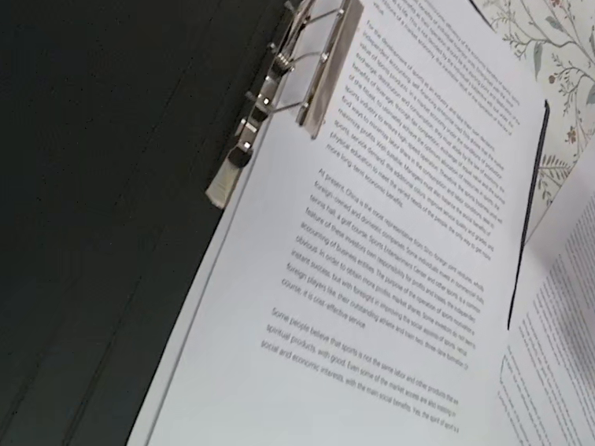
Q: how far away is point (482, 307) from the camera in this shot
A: That's 0.316 meters.
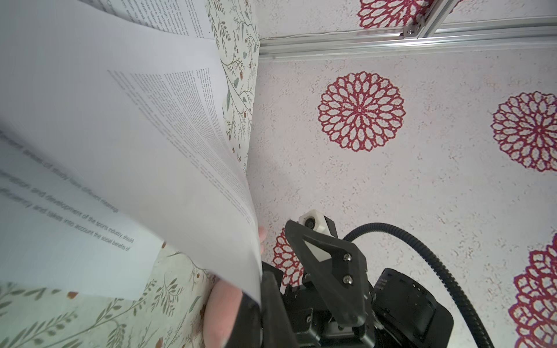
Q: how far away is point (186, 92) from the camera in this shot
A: That's 0.218 meters.
